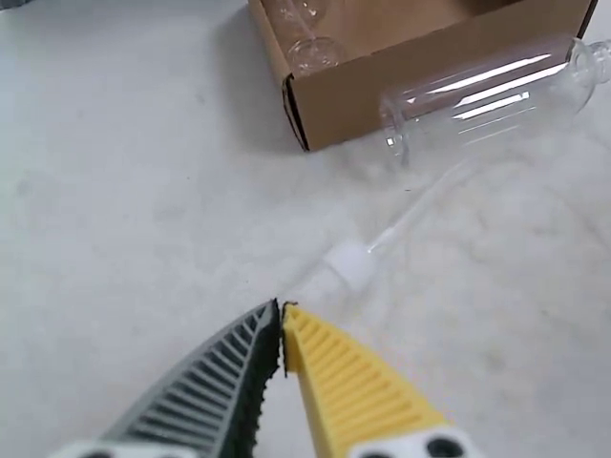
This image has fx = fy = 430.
In camera coordinates, the cardboard box @ 430,67 has a depth of 0.216 m.
The spot at pixel 161,434 sits 0.080 m from the camera.
Taking depth into account, the spot at pixel 588,148 and the cardboard box @ 430,67 are 0.086 m apart.
As for the spot at pixel 438,164 and the spot at pixel 245,405, the farther away is the spot at pixel 438,164.
The camera sees the spot at pixel 199,296 at a depth of 0.209 m.
The distance between the camera and the spot at pixel 16,265 comes out to 0.244 m.
The actual distance between the spot at pixel 245,405 and the spot at pixel 199,296 is close to 0.124 m.
The spot at pixel 368,299 lies at roughly 0.192 m from the camera.
